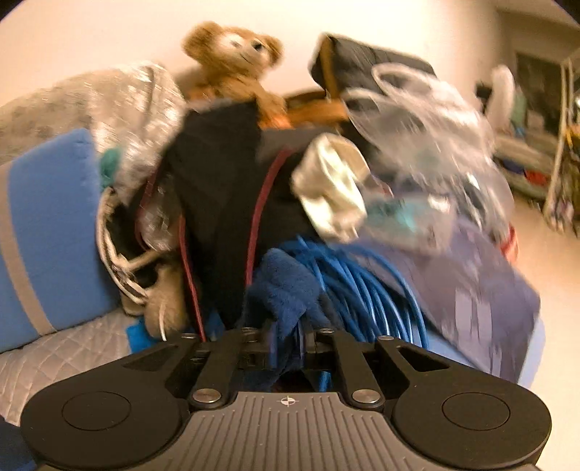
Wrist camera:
In this photo, of the point at x=247, y=143 and the point at x=360, y=380, the one closer to the camera is the point at x=360, y=380.
The distance from the camera to the point at x=471, y=58 is 37in.
Between the point at x=154, y=116 and the point at x=459, y=266, the more distant from the lens is the point at x=154, y=116.
